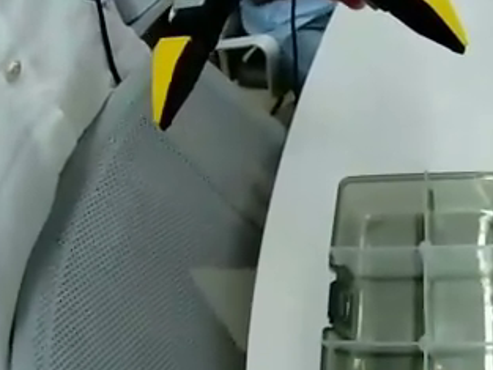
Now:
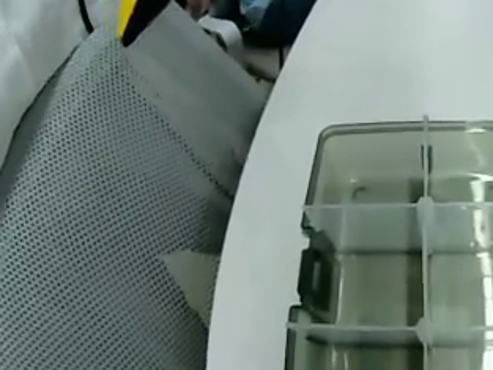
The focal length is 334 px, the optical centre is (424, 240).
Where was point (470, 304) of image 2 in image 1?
[464, 320]
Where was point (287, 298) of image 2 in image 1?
[314, 317]
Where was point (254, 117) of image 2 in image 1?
[273, 152]
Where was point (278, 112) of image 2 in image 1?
[296, 156]
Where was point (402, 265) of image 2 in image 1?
[409, 289]
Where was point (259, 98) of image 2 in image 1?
[277, 134]
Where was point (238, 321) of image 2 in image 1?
[272, 337]
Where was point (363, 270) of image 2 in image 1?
[376, 293]
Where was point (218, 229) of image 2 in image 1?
[247, 255]
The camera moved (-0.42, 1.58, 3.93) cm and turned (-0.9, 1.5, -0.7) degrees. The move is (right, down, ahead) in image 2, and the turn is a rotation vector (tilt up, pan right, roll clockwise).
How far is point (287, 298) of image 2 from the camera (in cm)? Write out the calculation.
Same point in image 1: (314, 317)
Lens distortion: too large to triangulate
Depth: about 17.7 cm
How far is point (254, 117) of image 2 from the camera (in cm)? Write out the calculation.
Same point in image 1: (273, 152)
Lens distortion: too large to triangulate
Depth: about 24.7 cm
